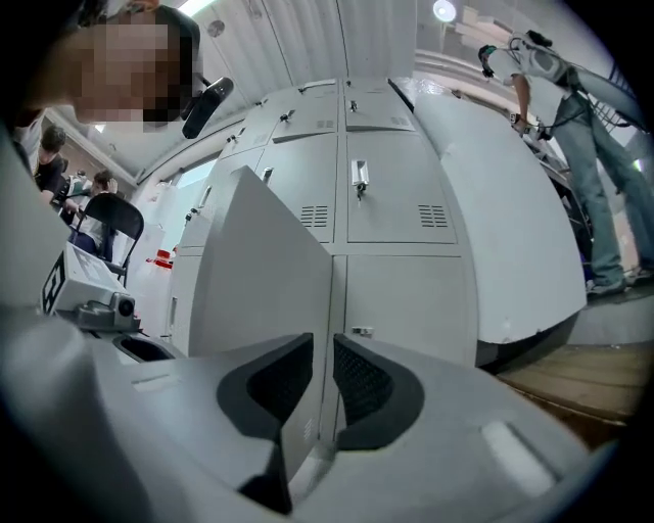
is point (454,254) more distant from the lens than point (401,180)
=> nope
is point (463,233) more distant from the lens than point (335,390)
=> yep
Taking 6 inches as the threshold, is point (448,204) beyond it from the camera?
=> yep
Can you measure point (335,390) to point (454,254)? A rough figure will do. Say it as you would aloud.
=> fifteen inches
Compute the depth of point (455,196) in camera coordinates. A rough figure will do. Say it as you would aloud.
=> twelve inches
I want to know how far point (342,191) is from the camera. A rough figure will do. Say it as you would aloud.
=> fifteen inches
